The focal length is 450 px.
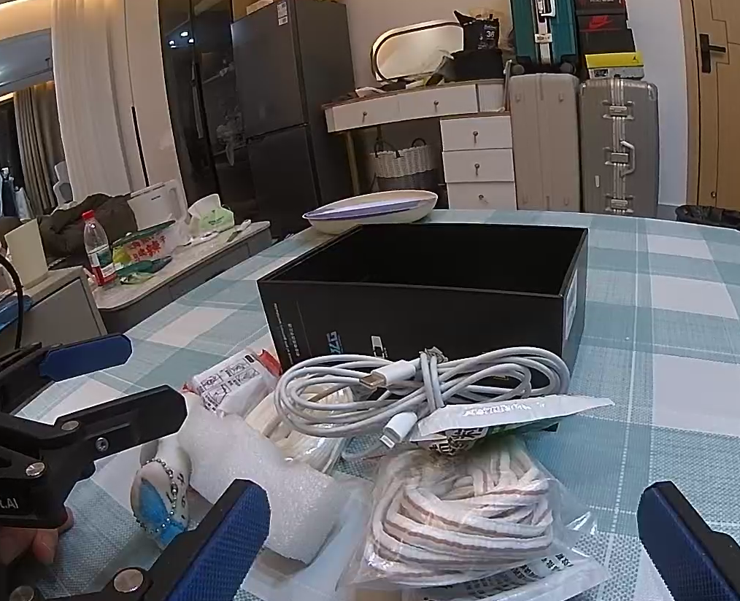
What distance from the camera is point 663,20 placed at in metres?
1.579

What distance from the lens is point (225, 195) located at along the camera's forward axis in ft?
9.852

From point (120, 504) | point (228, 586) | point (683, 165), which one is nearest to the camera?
point (228, 586)

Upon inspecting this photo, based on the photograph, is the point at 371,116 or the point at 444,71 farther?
the point at 371,116

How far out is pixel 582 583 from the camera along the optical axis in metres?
0.107

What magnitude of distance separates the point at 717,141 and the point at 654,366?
2.317 metres

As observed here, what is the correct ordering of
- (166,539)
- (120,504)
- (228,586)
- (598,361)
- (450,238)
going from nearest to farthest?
(228,586) → (166,539) → (120,504) → (598,361) → (450,238)

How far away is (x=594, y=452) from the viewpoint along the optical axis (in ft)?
0.603

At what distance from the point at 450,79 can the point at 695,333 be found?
2.021m

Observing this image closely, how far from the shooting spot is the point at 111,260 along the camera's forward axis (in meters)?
1.021

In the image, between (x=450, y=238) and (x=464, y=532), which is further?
(x=450, y=238)

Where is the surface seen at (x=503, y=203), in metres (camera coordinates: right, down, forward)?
(0.612, -0.468, 2.023)

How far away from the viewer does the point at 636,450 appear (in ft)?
0.582

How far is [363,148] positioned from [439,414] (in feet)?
8.387

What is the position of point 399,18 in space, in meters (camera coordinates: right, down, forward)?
(0.087, -1.671, 2.267)

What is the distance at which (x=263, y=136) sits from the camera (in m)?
2.497

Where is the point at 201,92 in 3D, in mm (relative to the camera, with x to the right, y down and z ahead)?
(-1215, -1445, 2717)

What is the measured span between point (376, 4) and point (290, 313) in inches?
107.22

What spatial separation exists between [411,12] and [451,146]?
982 millimetres

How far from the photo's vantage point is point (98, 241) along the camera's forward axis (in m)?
0.989

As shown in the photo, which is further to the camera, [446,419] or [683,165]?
[683,165]

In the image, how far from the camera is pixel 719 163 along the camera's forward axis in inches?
68.13

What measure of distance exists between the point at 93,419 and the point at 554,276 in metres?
0.278
